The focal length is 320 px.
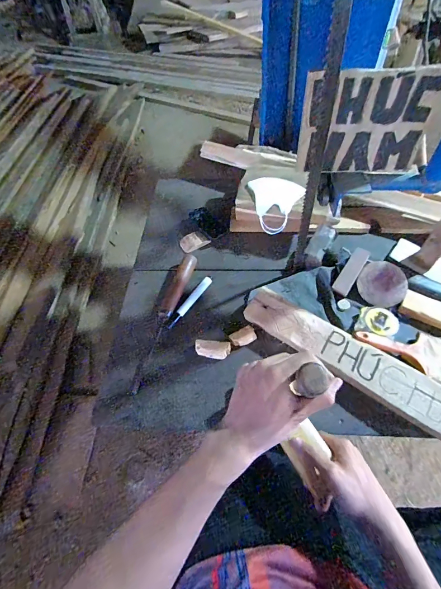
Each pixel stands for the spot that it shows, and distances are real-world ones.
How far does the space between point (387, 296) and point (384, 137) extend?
30.3cm

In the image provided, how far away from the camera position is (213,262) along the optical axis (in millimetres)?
702

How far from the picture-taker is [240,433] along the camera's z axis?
0.362 meters

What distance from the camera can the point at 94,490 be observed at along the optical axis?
46.8 cm

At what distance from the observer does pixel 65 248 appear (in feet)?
4.640

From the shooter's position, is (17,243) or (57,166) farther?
(57,166)

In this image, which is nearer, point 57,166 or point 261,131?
point 261,131

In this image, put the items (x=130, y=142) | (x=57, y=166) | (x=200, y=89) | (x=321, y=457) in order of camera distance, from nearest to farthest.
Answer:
(x=321, y=457) → (x=57, y=166) → (x=130, y=142) → (x=200, y=89)

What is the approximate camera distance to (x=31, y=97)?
153.2 cm

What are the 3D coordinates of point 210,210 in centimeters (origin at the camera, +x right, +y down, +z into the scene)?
(-2.3, -21.2, 77.5)

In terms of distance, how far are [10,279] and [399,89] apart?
1345 millimetres

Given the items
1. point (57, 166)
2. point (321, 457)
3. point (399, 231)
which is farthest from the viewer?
point (57, 166)

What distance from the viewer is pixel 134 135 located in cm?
199.8

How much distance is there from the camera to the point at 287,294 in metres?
0.655

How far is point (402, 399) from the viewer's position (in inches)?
19.85

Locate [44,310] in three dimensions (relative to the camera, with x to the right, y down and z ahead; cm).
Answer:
(-69.6, 5.3, 130.7)

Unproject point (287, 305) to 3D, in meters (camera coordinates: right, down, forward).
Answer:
(0.127, 0.017, 0.597)

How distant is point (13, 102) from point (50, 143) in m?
0.229

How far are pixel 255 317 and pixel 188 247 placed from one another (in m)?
0.243

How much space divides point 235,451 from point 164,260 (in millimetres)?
454

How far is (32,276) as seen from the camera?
1291mm

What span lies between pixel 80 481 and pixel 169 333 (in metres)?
0.254
